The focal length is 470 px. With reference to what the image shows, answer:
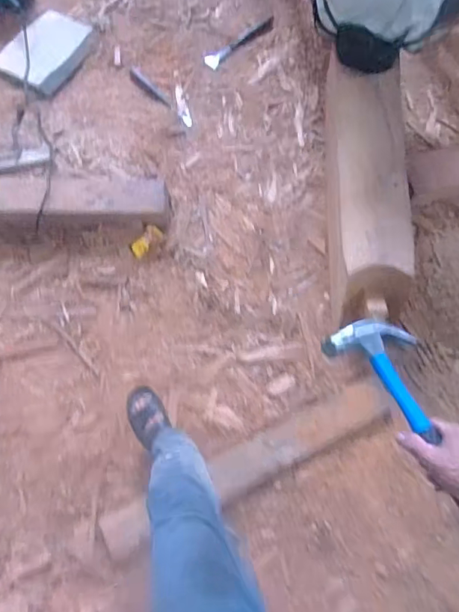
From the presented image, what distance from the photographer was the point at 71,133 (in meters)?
1.74

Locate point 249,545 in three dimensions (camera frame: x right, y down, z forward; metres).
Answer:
(0.052, 0.630, 1.237)

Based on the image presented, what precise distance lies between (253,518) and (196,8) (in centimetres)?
193.2

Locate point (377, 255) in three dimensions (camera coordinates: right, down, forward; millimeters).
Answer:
(405, -138, 1283)

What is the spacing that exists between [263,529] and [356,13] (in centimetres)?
144.6

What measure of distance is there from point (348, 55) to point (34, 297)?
3.965 feet

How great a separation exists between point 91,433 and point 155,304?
0.42 meters

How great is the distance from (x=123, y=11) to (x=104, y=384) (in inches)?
60.71

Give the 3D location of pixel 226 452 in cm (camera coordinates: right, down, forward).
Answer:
(-0.9, 40.2, 129.6)

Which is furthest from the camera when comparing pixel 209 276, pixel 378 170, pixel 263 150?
pixel 263 150

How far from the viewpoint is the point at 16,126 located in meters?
1.75

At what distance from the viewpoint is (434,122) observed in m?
1.73

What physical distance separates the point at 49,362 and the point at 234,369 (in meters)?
0.55

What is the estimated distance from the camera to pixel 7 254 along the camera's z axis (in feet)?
5.02

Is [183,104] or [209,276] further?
[183,104]

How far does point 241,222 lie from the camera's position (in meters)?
1.57

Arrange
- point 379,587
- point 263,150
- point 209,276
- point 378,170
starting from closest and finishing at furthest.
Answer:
1. point 379,587
2. point 378,170
3. point 209,276
4. point 263,150

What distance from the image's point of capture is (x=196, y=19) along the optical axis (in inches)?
75.59

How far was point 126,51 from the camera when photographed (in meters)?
1.87

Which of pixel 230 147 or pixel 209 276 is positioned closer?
pixel 209 276

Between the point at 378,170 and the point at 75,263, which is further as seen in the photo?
the point at 75,263

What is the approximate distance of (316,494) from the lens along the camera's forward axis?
128.3 cm

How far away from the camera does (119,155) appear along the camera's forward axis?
5.538ft
